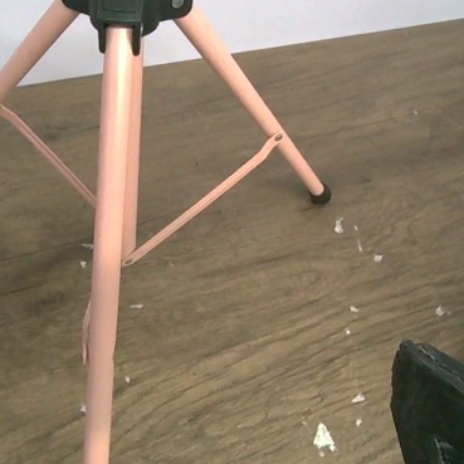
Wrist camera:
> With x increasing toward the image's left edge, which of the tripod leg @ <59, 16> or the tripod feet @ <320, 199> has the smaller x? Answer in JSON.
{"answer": "the tripod feet"}
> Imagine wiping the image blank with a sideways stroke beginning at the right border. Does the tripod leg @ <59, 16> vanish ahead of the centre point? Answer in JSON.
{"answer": "no"}
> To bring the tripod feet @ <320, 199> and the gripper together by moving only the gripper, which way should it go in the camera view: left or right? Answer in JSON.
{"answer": "right"}
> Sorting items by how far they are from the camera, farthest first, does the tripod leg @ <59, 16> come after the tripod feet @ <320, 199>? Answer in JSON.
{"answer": "yes"}
